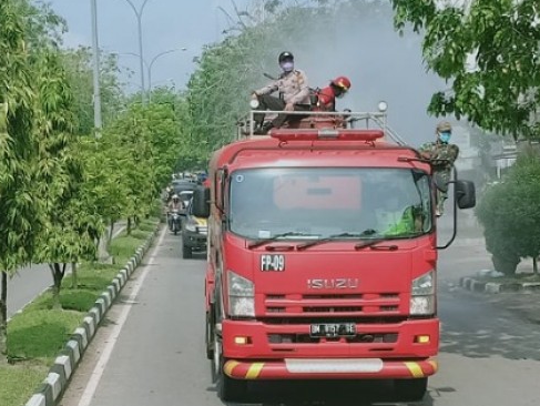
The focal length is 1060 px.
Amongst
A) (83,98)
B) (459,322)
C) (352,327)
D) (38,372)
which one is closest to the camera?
(352,327)

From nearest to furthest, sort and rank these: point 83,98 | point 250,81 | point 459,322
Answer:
point 459,322, point 250,81, point 83,98

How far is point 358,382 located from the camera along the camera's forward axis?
10.2 meters

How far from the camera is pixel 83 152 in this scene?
18.9 meters

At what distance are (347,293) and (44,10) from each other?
46.4m

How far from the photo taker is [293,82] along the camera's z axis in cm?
1232

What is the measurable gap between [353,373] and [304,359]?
40cm

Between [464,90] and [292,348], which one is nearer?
[292,348]

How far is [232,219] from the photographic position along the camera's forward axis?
28.8 feet

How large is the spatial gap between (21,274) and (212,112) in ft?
69.1

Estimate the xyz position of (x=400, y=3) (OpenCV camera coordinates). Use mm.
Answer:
(1476, -2245, 11888)

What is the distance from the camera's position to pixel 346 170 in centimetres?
886

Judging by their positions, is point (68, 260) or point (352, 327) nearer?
point (352, 327)

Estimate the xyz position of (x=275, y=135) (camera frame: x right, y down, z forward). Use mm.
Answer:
(49, -589, 9269)

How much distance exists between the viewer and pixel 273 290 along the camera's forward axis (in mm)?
8389

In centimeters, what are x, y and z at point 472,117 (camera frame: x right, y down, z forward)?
(220, -93, 1142)

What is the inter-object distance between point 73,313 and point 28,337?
244 cm

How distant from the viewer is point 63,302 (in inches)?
640

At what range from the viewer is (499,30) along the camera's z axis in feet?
36.6

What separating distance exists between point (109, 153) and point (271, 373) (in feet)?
45.9

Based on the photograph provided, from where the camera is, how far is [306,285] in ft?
27.5

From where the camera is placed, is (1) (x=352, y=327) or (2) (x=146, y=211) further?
(2) (x=146, y=211)

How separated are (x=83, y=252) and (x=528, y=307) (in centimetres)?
685
